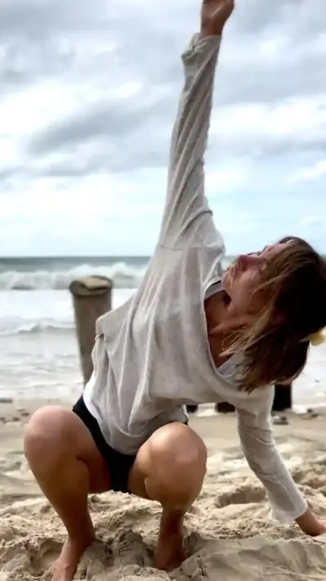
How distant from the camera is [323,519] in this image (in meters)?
2.71

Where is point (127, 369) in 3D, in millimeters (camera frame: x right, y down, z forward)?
(-110, 248, 2305)

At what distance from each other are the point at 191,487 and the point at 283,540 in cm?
41

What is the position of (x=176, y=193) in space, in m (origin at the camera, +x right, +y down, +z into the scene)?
(0.04, -0.31, 2.37)

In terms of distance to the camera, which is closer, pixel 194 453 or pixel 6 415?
pixel 194 453

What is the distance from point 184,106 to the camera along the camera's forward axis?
2.33 m

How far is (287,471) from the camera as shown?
7.94 ft

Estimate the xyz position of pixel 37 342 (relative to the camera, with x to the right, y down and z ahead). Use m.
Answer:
(-1.59, 0.66, 9.40)

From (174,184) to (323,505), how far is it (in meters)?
1.49

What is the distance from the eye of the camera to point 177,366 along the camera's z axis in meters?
2.23

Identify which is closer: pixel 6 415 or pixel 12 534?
pixel 12 534

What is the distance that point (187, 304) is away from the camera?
226 cm

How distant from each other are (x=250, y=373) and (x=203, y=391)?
164mm

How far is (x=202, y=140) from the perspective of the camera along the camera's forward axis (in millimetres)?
2331

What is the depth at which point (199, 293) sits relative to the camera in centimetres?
228

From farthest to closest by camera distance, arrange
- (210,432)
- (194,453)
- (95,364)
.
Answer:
1. (210,432)
2. (95,364)
3. (194,453)

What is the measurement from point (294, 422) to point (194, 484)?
9.95ft

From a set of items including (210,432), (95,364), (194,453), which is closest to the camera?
(194,453)

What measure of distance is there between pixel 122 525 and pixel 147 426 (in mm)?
532

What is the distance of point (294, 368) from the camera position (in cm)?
217

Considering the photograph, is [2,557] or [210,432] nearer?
[2,557]

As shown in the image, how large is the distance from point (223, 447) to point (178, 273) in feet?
7.12

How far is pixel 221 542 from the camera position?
231cm
